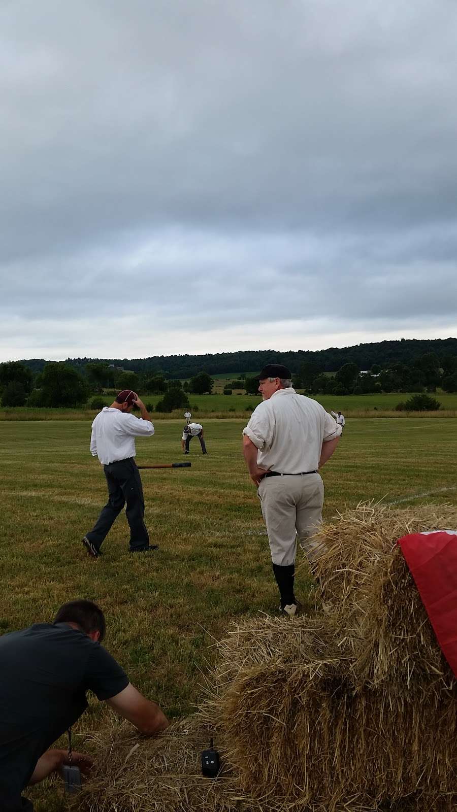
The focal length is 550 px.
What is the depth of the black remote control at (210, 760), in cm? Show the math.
Edges: (211, 738), (213, 778)
Actual size across the line of sight ≈ 21.9 cm
Size in the image = sqrt((213 - 211)^2 + (778 - 738)^2) = 40 px
Distance from the camera = focal length * actual size / size in the image = 550 * 21.9 / 40 = 301.1 cm
